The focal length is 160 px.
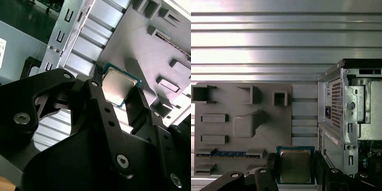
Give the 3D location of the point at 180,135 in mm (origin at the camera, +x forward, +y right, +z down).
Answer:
(105, 59, 28)

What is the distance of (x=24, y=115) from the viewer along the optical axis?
69 millimetres

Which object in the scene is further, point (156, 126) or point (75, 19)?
point (75, 19)

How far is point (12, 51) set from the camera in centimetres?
18.5

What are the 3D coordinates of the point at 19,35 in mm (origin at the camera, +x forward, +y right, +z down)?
(176, -83, -66)

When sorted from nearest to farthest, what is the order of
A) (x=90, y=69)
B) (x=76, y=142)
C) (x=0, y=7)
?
(x=76, y=142) → (x=0, y=7) → (x=90, y=69)

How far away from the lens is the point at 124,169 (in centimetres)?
6.0

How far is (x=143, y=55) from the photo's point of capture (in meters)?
0.330

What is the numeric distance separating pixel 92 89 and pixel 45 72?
3.2 centimetres

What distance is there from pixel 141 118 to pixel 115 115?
0.045 meters

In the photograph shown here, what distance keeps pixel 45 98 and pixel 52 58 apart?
0.298 feet

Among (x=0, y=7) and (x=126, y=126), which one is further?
(x=126, y=126)

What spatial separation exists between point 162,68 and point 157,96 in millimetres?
75

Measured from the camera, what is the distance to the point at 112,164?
0.060 meters

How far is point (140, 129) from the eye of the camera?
11.4cm

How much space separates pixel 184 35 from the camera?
0.994 ft

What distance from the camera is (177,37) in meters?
0.306

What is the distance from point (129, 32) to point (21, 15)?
20.0cm

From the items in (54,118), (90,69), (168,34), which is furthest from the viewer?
(54,118)

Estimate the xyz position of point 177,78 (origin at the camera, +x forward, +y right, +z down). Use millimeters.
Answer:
(353, 189, -39)

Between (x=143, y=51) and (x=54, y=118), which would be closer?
(x=143, y=51)

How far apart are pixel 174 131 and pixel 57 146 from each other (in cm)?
8.4

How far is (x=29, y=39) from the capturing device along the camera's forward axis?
177mm
